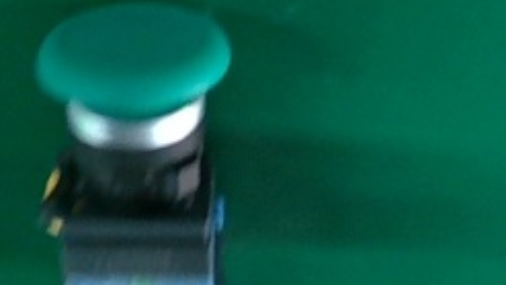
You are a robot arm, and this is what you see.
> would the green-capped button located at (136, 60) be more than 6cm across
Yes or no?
no
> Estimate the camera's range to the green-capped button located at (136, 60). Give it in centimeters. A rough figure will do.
16cm
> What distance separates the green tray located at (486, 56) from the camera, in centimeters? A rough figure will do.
18cm
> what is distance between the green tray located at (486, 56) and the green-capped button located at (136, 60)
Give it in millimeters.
79mm
